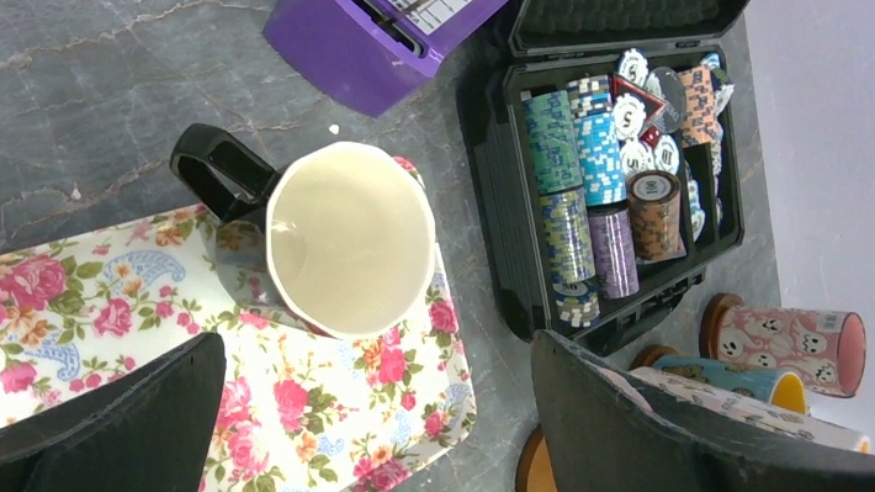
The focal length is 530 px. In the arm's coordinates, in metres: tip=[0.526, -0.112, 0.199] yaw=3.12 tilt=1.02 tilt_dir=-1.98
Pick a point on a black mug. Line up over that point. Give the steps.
Black mug: at (350, 237)
Going straight down, the gripper lands at: (209, 317)
Offset right in the picture ≈ 0.040 m
Offset up in the picture ≈ 0.039 m
Picture right, in the arm's axes = (cos(yaw), sin(yaw)) = (cos(3.12), sin(3.12)) = (-1.000, 0.022)
Picture up, in the arm's axes = (-sin(yaw), cos(yaw)) = (-0.022, -1.000)
Move = offset right × picture right + offset up × picture up = 0.040 × (-1.000, 0.022) + 0.039 × (-0.022, -1.000) = (-0.041, -0.038) m
Goal = tip + move = (0.526, -0.112) + (-0.041, -0.038) = (0.485, -0.150) m
Length of the move = √((-0.041)² + (-0.038)²) = 0.056 m
Lined up already (within 0.02 m)? 0.056 ≥ 0.02, so no
